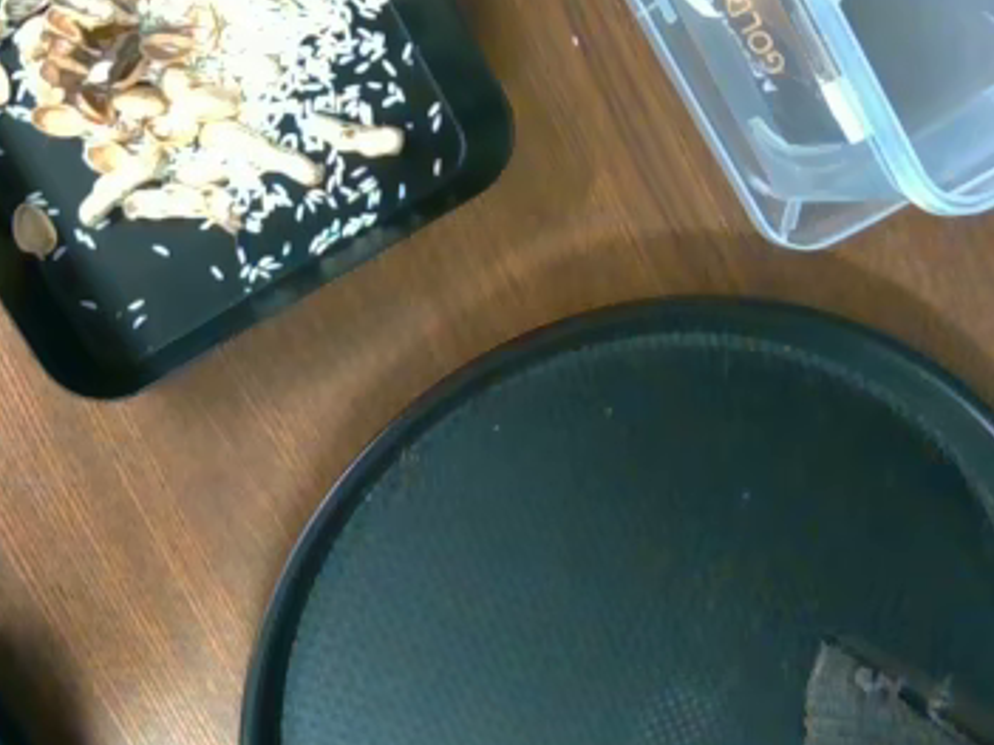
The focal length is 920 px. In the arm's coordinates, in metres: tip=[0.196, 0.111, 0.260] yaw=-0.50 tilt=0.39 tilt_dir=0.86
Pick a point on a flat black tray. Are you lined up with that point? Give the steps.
Flat black tray: pixel (409, 194)
Spot straight below the gripper: (308, 397)
Gap right in the picture ≈ 0.040 m
Gap up in the picture ≈ 0.080 m
Picture right, in the arm's axes = (cos(yaw), sin(yaw)) = (cos(-0.50), sin(-0.50)) = (0.878, -0.479)
Picture up, in the arm's axes = (-sin(yaw), cos(yaw)) = (0.479, 0.878)
Move = gap right × picture right + gap up × picture up = 0.040 × (0.878, -0.479) + 0.080 × (0.479, 0.878) = (0.073, 0.051) m
New position = tip + move = (0.196, 0.111) + (0.073, 0.051) = (0.269, 0.162) m
Length of the move = √(0.073² + 0.051²) = 0.089 m
Lined up (within 0.02 m)? 0.089 ≥ 0.02, so no
